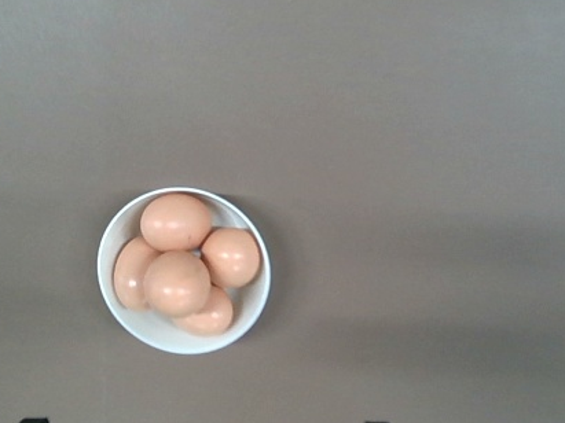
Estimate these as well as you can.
**Question:** I'm about to grab the brown egg seen at [175, 223]. How wide is it? (in centimeters)
**Answer:** Somewhere near 4.6 cm.

**Question:** the depth at the brown egg seen at [175, 223]? (in centimeters)
**Answer:** That's 34.8 cm.

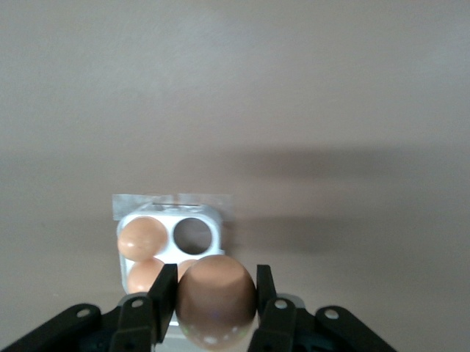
**Question:** the depth at the brown egg seen at [142, 238]? (in centimeters)
**Answer:** That's 23.8 cm.

